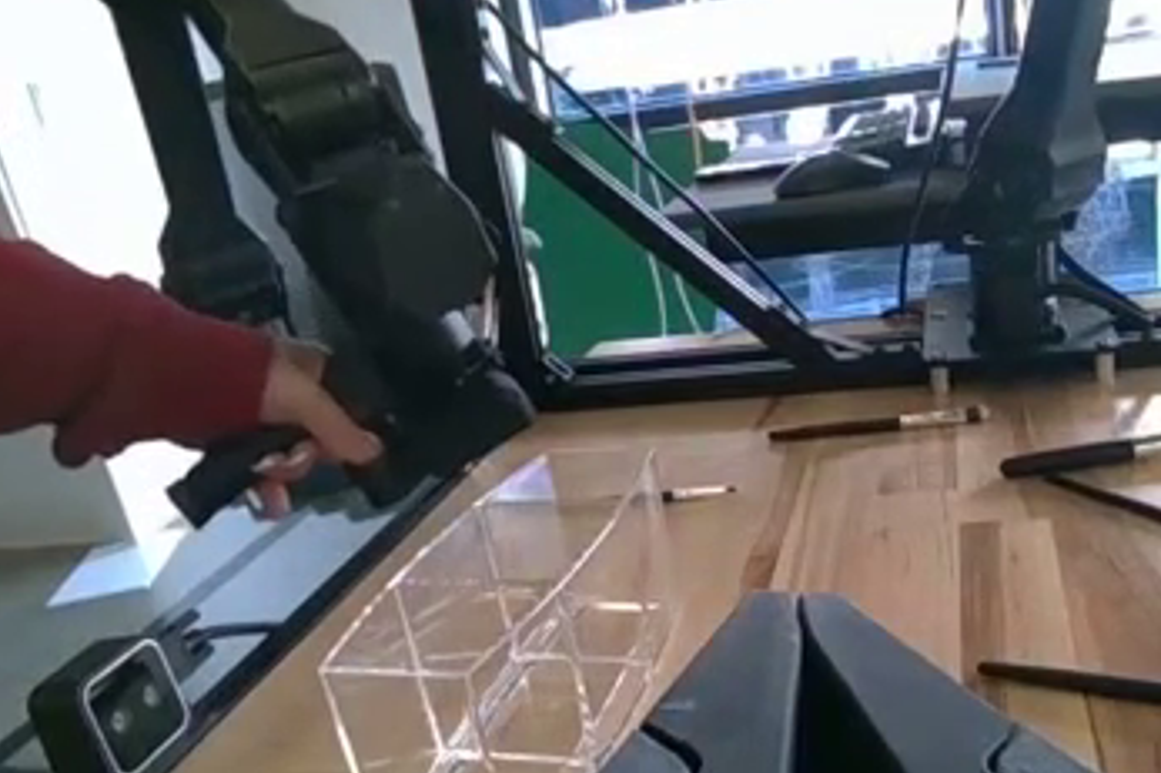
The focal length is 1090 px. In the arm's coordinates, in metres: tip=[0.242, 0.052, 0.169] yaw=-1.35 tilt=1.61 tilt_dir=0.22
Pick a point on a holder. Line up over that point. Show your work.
Holder: at (506, 647)
Going straight down, the gripper lands: below the image
Gap right in the image ≈ -0.128 m
Gap up in the image ≈ 0.335 m
Image right, in the arm's axes = (cos(yaw), sin(yaw)) = (cos(-1.35), sin(-1.35)) = (0.219, -0.976)
Image up, in the arm's axes = (-sin(yaw), cos(yaw)) = (0.976, 0.219)
Move = gap right × image right + gap up × image up = -0.128 × (0.219, -0.976) + 0.335 × (0.976, 0.219) = (0.299, 0.198) m
Target = tip + move = (0.242, 0.052) + (0.299, 0.198) = (0.541, 0.250) m
Length of the move = √(0.299² + 0.198²) = 0.359 m
Lined up before moving (within 0.02 m)? 0.359 ≥ 0.02, so no
